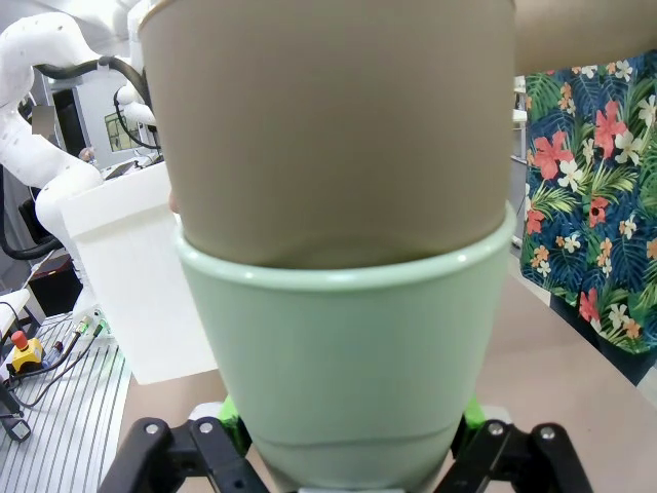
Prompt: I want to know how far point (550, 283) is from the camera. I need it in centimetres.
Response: 57.1

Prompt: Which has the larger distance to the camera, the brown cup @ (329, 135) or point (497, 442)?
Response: point (497, 442)

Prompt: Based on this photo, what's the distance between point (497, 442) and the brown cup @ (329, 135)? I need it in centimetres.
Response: 8.8

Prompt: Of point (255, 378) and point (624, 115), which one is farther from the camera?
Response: point (624, 115)

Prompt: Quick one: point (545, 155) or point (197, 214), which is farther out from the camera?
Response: point (545, 155)

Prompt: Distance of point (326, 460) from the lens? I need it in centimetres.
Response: 8.5

